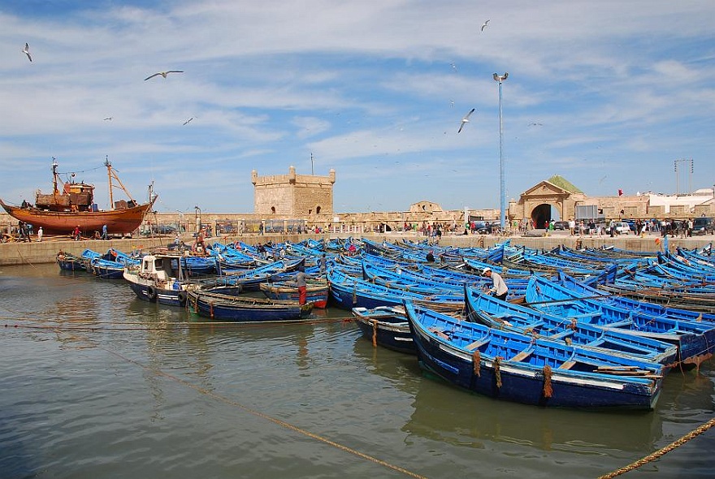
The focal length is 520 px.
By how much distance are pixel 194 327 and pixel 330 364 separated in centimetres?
634

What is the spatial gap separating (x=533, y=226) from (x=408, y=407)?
40.2 meters

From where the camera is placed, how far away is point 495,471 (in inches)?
303

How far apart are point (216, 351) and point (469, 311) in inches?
270

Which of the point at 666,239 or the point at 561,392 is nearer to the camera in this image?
the point at 561,392

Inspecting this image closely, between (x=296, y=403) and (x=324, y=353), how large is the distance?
352 centimetres

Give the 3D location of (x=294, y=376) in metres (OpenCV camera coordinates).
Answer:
(-1.43, 3.12, 11.93)

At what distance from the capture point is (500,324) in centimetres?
1142

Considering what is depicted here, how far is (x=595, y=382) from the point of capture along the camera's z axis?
28.9 ft

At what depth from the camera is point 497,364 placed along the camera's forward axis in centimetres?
952

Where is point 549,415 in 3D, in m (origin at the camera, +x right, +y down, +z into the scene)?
(3.38, 3.10, 9.22)

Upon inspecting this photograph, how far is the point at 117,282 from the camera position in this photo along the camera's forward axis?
1176 inches

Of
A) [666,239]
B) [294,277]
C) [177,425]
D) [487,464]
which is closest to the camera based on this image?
[487,464]

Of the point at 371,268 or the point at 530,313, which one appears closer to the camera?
the point at 530,313

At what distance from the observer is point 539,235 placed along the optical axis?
39.7m

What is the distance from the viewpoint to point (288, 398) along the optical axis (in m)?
10.6

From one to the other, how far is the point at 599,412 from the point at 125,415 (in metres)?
8.60

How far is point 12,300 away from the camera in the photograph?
23.8 m

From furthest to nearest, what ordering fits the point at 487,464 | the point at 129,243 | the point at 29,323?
the point at 129,243
the point at 29,323
the point at 487,464

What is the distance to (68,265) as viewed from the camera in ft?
115

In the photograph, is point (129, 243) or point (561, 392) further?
point (129, 243)

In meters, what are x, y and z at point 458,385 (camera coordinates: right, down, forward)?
(2.04, 2.94, 10.57)

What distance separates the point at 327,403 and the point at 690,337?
24.3 ft
